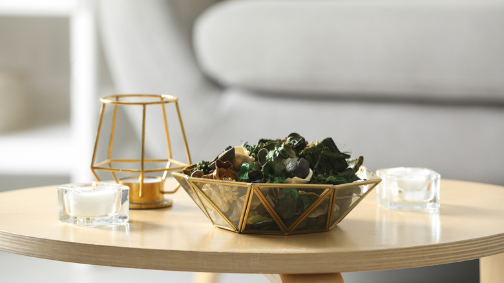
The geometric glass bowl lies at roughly 88.0 centimeters from the camera.
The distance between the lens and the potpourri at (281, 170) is 90.0 centimeters.
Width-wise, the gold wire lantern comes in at 10.7 centimeters.
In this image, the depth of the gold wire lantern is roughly 111.0 centimeters.
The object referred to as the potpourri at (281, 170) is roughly 16.3 centimeters long.
